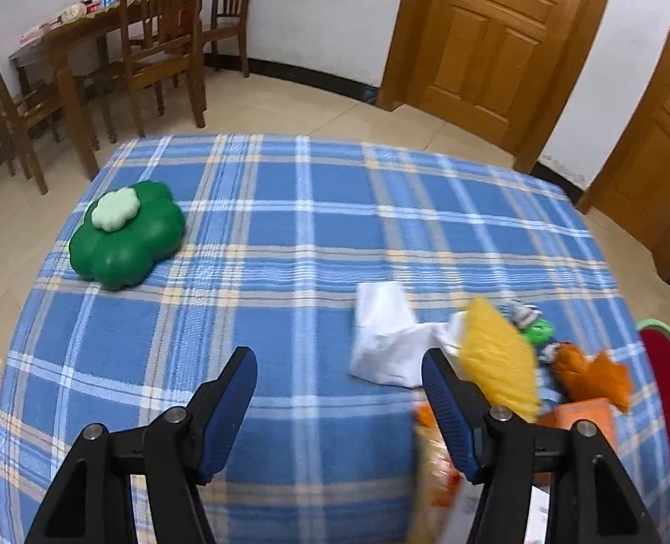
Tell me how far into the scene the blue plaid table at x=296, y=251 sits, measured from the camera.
8 inches
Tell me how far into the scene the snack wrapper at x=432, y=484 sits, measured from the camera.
5 inches
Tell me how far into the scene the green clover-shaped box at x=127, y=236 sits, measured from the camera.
7 inches
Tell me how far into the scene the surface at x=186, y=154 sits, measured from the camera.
11 inches
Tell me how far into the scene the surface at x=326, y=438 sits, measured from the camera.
6 inches
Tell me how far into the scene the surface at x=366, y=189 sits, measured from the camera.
10 inches
